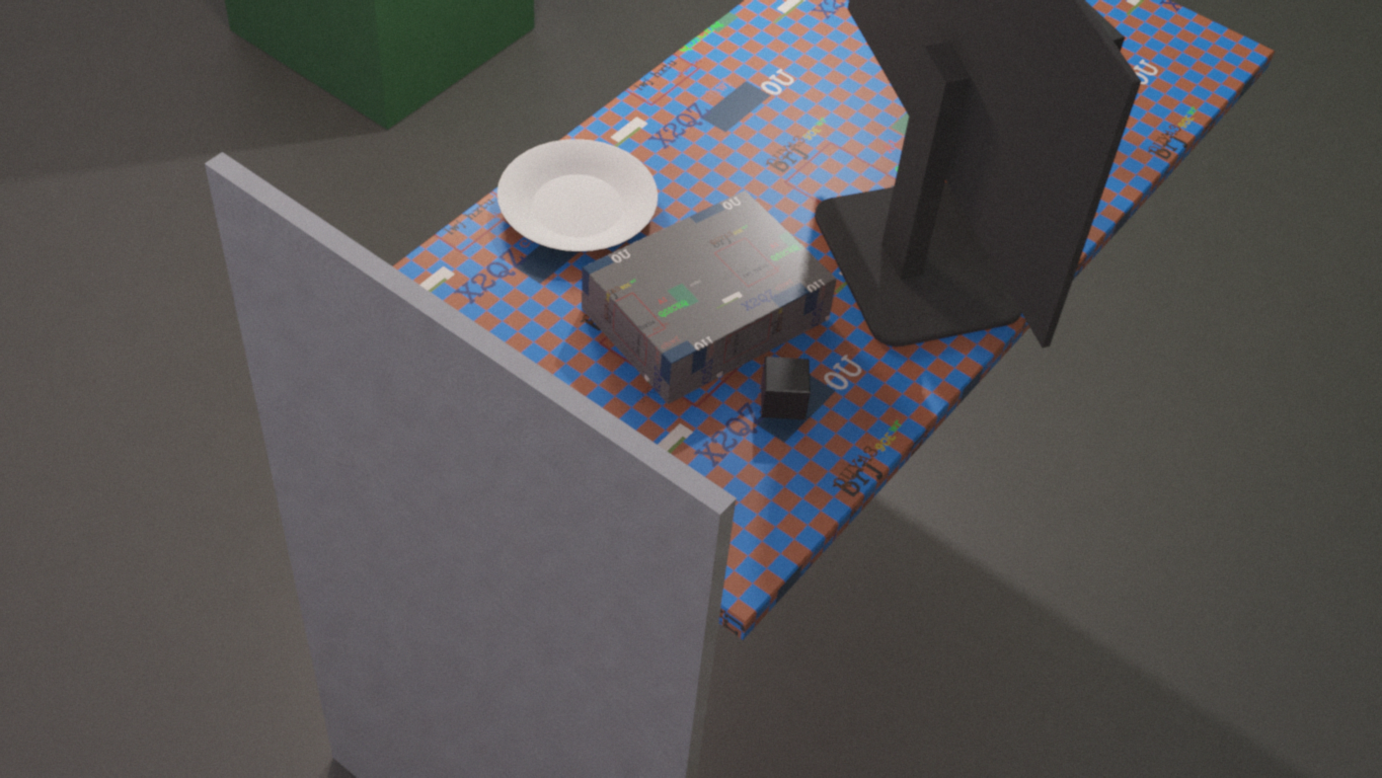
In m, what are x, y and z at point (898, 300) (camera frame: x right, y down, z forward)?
(0.219, -0.093, 1.766)

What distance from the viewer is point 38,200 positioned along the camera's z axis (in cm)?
295.1

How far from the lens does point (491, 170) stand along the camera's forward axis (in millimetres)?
3073

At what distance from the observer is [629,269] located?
1697 mm

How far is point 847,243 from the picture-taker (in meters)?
1.81

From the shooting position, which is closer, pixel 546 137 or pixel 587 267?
pixel 587 267

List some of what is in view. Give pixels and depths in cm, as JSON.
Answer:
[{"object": "box", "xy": [707, 295], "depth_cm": 168.0}, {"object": "plate", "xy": [577, 194], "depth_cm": 184.5}]

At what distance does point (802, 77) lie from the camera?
2.00 meters

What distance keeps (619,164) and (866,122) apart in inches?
12.02

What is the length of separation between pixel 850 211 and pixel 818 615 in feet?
2.78

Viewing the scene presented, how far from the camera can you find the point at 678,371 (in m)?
1.64

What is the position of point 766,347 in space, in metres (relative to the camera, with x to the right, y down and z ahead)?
(0.077, -0.043, 1.712)

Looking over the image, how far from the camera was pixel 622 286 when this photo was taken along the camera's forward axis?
168.0 centimetres

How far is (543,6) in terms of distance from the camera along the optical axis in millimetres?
3387

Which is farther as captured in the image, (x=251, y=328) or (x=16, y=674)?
(x=16, y=674)

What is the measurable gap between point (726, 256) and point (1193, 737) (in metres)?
1.17

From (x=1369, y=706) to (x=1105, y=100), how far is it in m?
1.47
